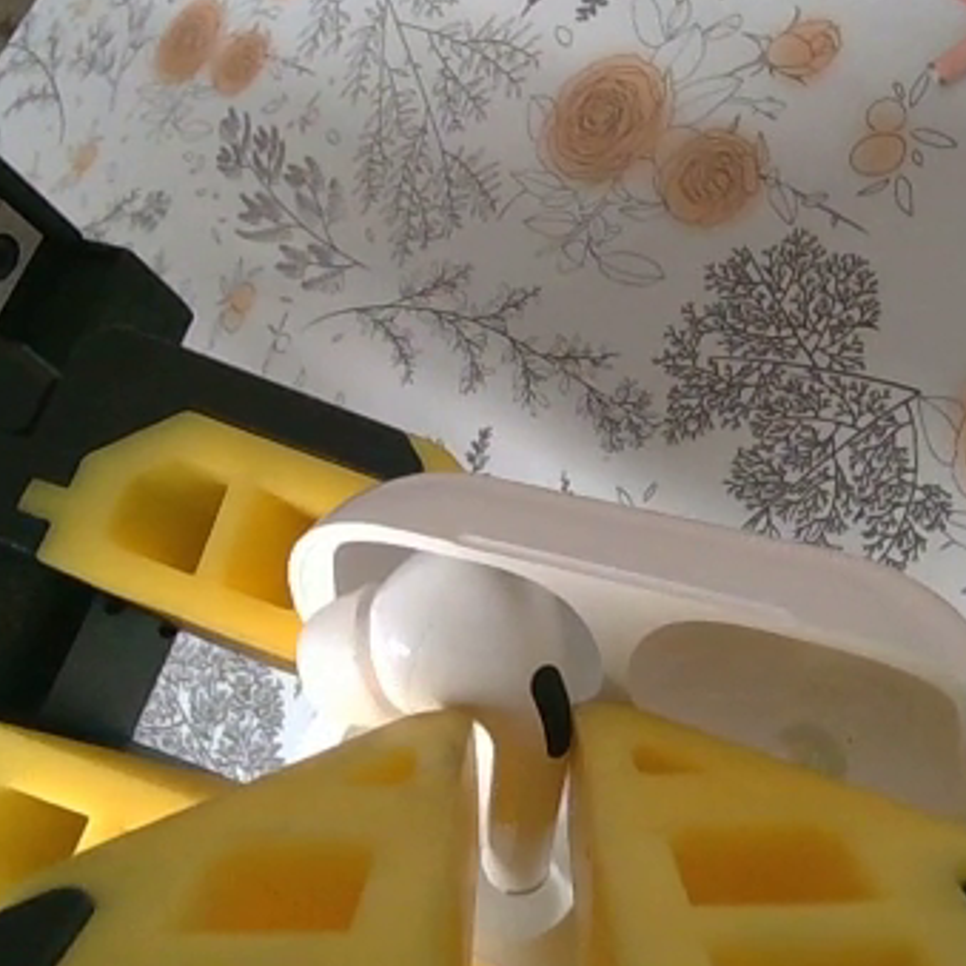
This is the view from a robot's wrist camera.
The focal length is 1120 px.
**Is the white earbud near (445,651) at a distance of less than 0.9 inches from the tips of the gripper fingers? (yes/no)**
yes

